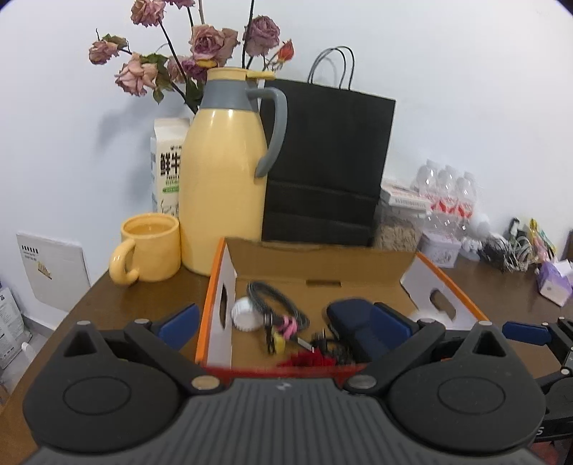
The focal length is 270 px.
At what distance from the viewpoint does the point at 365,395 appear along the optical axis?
0.184 ft

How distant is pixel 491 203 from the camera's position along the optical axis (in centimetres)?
62.7

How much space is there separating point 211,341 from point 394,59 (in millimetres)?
666

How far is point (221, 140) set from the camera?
33.8 cm

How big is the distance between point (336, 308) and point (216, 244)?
0.20 metres

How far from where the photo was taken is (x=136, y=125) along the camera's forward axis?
0.55 m

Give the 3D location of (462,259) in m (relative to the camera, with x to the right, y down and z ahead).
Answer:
(0.482, 0.055, 0.609)

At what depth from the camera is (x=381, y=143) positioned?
1.517ft

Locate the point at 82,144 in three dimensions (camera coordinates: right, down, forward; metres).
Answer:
(-0.571, -0.268, 0.561)

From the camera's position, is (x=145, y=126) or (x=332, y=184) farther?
(x=145, y=126)

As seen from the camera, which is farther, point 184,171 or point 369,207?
point 369,207

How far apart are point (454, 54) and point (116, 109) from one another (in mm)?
893

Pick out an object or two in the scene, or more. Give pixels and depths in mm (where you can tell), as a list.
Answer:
- open cardboard box (322, 266): 417 mm
- coiled black cable (276, 304)

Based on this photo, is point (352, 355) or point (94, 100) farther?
point (94, 100)

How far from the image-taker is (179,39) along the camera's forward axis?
0.47 m

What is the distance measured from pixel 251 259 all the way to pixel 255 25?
1.229 feet

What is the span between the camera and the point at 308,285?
0.42 metres

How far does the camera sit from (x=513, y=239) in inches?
24.04
